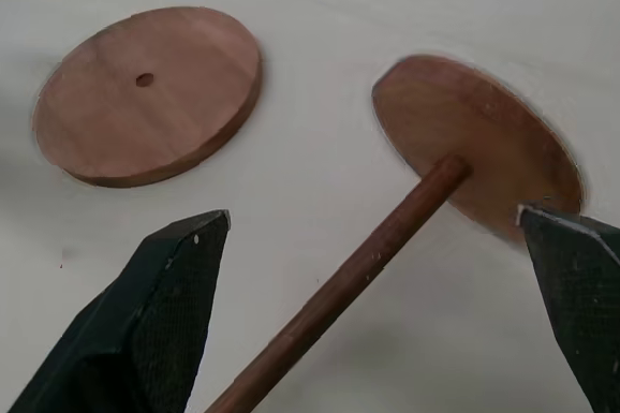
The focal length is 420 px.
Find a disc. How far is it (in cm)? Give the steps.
Position in the image: (157, 90)
Edge pixels: (42, 150), (256, 43)
Apparent size = √((256 - 42)² + (150 - 43)²) = 239 px
Real size ≈ 14.4 cm
Distance = focal length · real size / apparent size = 420 · 14.4 / 239 = 25.3 cm
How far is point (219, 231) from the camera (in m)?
0.095
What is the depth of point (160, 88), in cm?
25.9
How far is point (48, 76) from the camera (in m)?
0.292
